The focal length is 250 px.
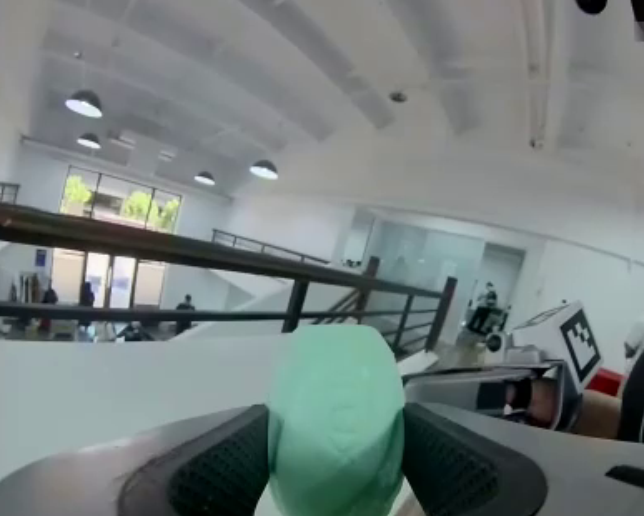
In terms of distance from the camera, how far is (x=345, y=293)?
4.358 m

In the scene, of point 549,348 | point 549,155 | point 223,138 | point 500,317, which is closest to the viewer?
point 549,348

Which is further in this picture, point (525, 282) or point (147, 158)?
point (147, 158)

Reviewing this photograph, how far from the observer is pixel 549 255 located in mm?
2817

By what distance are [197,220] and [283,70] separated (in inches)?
203.89

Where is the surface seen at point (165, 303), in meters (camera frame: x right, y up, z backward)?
(-4.927, -1.345, -7.181)

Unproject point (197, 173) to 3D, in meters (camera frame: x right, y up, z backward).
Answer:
(-3.649, 2.518, -6.972)

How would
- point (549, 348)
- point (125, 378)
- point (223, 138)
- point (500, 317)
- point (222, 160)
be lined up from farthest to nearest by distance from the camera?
point (222, 160) > point (223, 138) > point (500, 317) > point (125, 378) > point (549, 348)

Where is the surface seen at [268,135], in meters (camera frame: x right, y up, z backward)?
(-1.352, 3.120, -6.145)

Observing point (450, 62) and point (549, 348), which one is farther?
point (450, 62)

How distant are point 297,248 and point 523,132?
496.1 centimetres

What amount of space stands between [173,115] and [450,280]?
7.014 meters

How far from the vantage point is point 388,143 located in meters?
4.745

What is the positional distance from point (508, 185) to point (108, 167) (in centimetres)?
872.1

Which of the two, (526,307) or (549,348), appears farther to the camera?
(526,307)

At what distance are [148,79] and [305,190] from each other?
4129 mm

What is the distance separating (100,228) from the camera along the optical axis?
0.516m

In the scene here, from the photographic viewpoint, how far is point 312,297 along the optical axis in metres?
3.738

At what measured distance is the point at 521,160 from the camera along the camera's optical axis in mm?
3198

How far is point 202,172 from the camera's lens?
662.5 centimetres

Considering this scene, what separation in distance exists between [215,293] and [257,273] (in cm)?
806.1

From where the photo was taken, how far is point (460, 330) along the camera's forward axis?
5.159 m

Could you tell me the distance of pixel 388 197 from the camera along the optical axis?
180.78 inches
